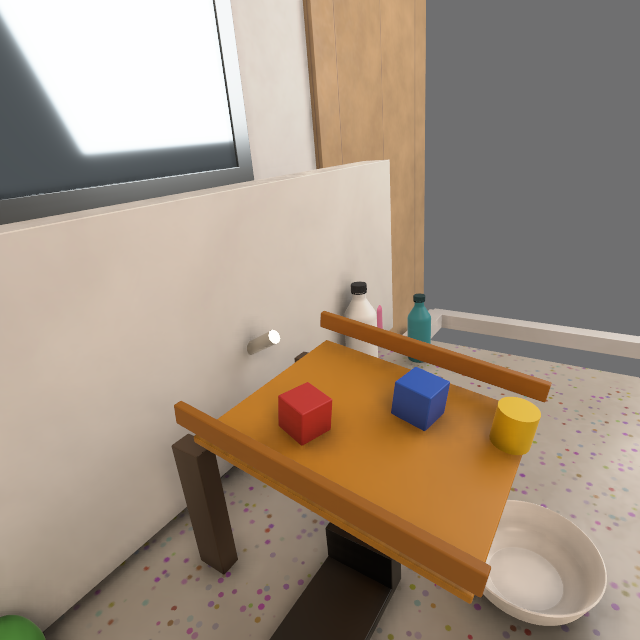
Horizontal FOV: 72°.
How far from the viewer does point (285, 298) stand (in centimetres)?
87.6

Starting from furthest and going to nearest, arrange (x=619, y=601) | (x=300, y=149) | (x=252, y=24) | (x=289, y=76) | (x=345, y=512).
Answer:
(x=300, y=149)
(x=289, y=76)
(x=252, y=24)
(x=619, y=601)
(x=345, y=512)

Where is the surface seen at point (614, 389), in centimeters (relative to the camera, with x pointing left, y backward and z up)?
(-65.2, -96.6, -15.4)

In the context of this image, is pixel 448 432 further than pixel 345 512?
Yes

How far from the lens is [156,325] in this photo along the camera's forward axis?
0.632 metres

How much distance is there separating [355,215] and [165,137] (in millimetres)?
451

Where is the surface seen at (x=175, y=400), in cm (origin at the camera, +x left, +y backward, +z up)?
(22.6, -68.2, -12.6)

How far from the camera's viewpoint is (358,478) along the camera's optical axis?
0.479m

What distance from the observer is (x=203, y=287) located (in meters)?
0.695

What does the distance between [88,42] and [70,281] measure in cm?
47.9

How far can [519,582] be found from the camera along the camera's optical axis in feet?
1.873

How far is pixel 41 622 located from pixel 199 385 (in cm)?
35.7

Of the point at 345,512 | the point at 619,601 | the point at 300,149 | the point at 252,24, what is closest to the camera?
the point at 345,512

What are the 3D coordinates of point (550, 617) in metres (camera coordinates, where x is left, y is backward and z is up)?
(-0.255, -0.483, -0.329)

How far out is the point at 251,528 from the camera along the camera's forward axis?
0.696 meters

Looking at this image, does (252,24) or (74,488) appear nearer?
(74,488)

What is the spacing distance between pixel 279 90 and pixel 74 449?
3.254ft

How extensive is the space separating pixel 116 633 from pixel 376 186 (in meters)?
1.021

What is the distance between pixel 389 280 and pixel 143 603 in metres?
0.956

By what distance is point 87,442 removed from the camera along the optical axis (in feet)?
1.872

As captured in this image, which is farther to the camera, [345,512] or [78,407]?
[78,407]

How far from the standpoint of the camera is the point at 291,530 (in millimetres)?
686

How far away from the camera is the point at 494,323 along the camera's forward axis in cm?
202.2
